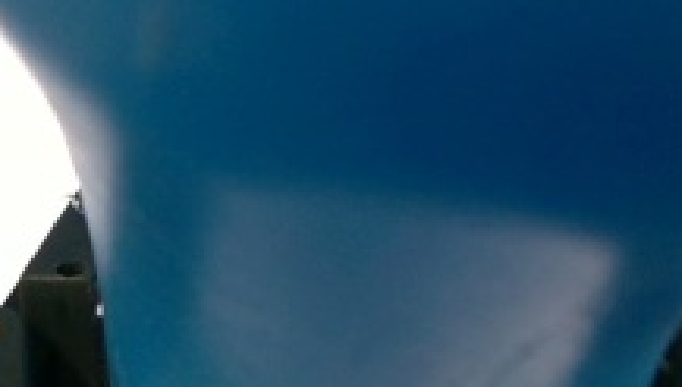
**Now determine: point (438, 265) or point (26, 202), which is farther from the camera? Answer in JSON.**
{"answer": "point (26, 202)"}

**Given point (48, 184) and point (617, 313), return the one farther from the camera. Answer in JSON.**
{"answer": "point (48, 184)"}

**I want to know how far point (438, 265) is from point (617, 313). Answer in meters. Answer in JSON.**
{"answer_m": 0.017}

**what depth is point (209, 341) at
Answer in meters. Answer in JSON.**
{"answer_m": 0.060}

**What distance is there between point (26, 202) and the bottle near (375, 316)? Answer in meters. Answer in JSON.**
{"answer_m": 0.186}

**How far apart are point (209, 341) and point (48, 184) in real space, point to point? Answer in meters. Answer in JSON.**
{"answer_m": 0.178}

**Could you estimate how far point (639, 117) is from the camera? Answer in meters. Answer in JSON.**
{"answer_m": 0.044}

**Give the depth of the bottle near (375, 316) relative to the camera. Answer in meters. Answer in JSON.**
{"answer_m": 0.055}

